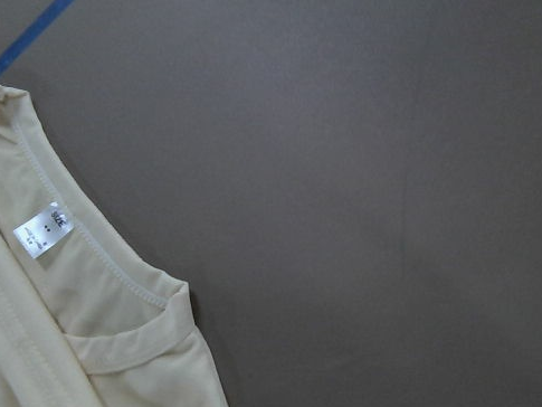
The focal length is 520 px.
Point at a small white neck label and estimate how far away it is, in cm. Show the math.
Position in the image: (47, 228)
Edge pixels: (23, 245), (63, 215)
Apparent size = √((63 − 23)² + (245 − 215)²) = 50 px
Actual size ≈ 2.7 cm
Depth = focal length × actual size ÷ apparent size = 520 × 2.7 ÷ 50 = 28.1 cm
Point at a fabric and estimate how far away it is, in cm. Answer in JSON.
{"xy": [76, 404], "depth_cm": 24.0}
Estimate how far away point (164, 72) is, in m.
0.270
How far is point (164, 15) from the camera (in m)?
0.277
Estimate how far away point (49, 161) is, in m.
0.279
